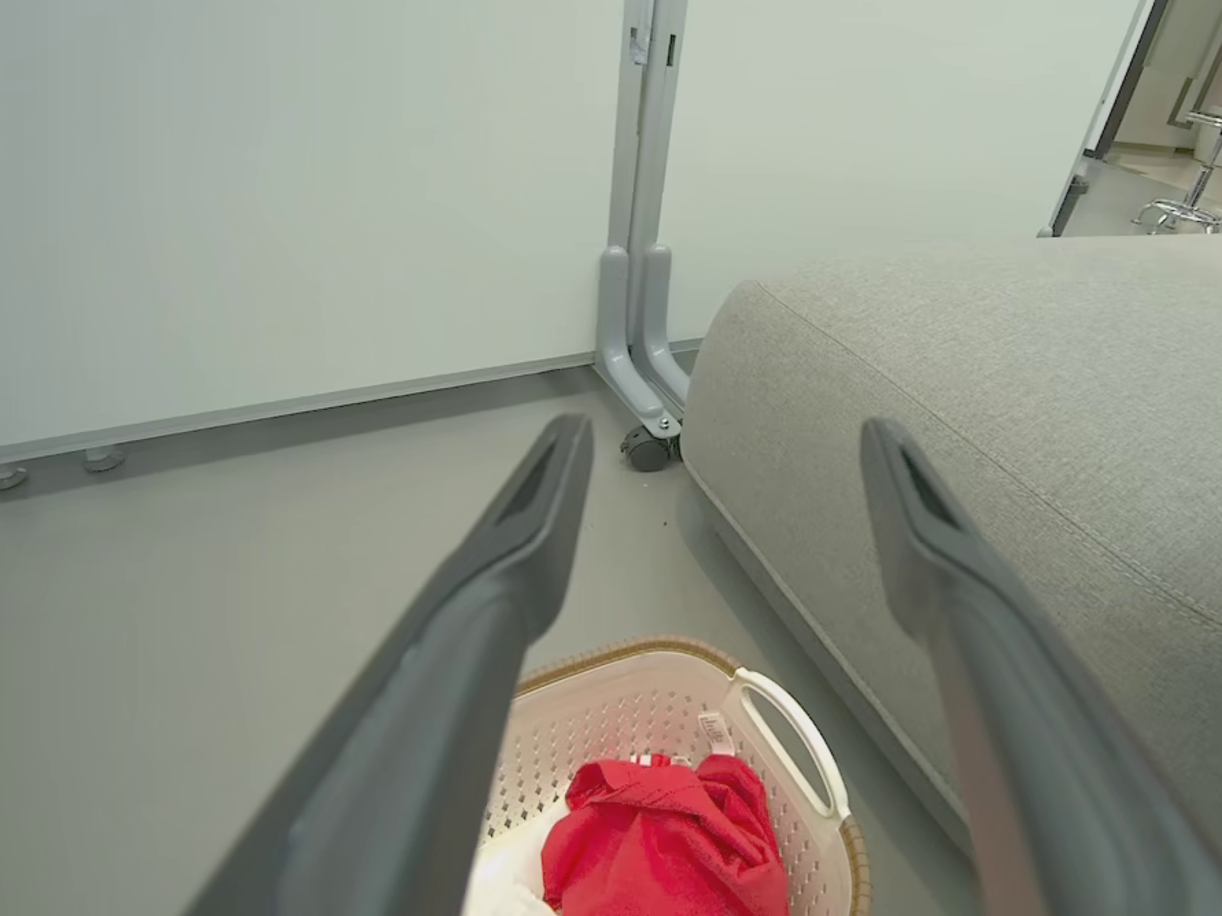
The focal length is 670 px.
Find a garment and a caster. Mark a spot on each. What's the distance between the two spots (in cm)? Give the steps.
Garment: at (660, 845), depth ≈ 41.5 cm
Caster: at (648, 451), depth ≈ 85.8 cm
Difference across the image ≈ 21.8 cm
Depth difference = 85.8 - 41.5 = 44.3 cm
Straight-line distance = √(difference across the image² + depth difference²) = √(21.8² + 44.3²) = 49.4 cm
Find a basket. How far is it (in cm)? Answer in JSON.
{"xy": [612, 705], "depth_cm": 48.6}
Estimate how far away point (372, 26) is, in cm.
62.9
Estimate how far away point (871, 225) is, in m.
1.13
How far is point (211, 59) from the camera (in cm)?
57.5
